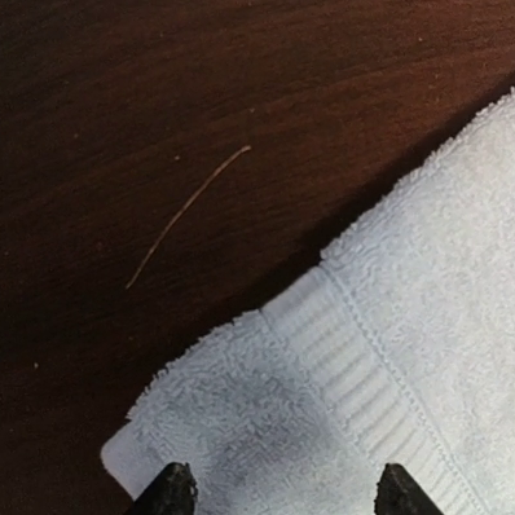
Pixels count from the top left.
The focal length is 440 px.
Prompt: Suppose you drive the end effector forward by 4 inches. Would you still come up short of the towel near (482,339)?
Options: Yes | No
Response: No

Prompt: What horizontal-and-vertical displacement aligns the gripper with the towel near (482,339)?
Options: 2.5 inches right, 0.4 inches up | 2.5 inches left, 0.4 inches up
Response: 2.5 inches right, 0.4 inches up

